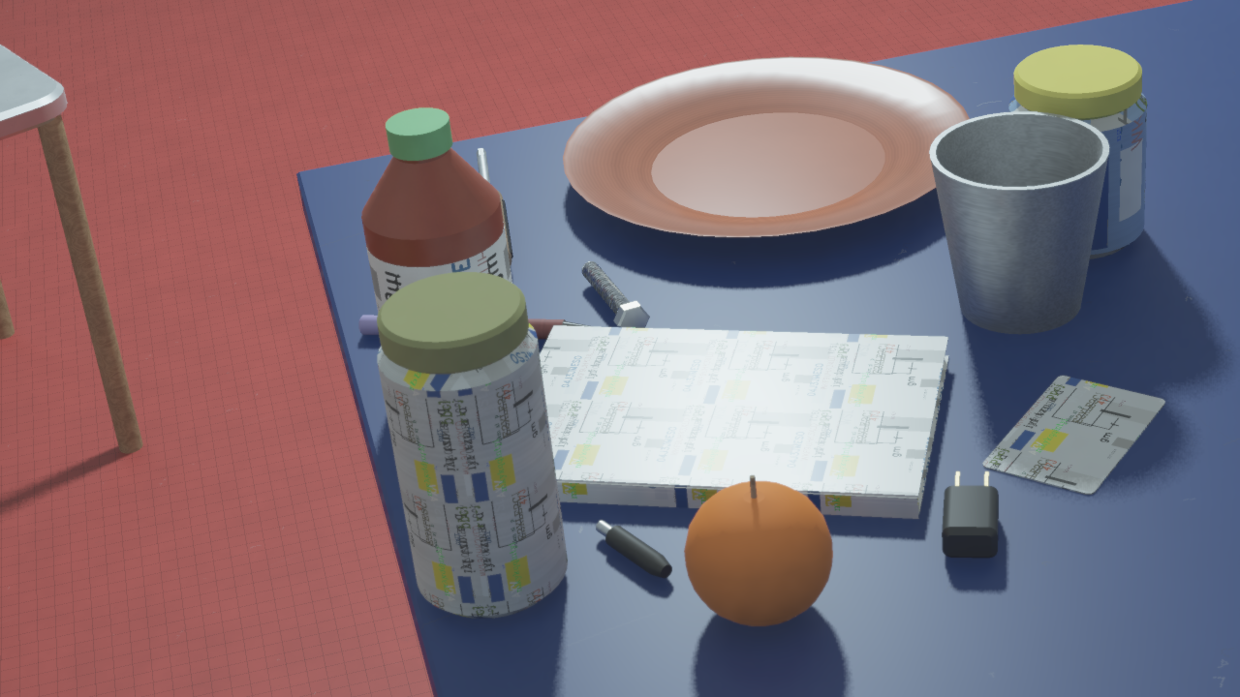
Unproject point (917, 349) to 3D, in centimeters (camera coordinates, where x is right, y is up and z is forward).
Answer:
(14.5, -0.1, 108.2)

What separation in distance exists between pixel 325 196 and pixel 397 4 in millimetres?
2528

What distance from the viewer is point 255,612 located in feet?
7.674

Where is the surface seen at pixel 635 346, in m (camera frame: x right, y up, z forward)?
(0.008, 0.001, 1.112)

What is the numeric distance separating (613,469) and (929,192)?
0.323 m

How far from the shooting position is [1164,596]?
919mm

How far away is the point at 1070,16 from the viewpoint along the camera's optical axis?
3.464 m

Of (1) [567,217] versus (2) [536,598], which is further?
(1) [567,217]

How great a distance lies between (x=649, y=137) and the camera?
52.25 inches

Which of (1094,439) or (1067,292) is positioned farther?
(1067,292)

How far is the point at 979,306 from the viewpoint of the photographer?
3.637 feet

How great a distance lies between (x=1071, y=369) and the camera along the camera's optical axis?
107.5 centimetres

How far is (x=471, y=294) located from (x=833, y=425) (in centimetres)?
20.9

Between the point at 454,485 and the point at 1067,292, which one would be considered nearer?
the point at 454,485

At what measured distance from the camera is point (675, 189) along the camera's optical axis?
1.274 metres

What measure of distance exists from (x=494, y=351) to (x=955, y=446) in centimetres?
25.3

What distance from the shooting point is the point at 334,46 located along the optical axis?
3656 mm
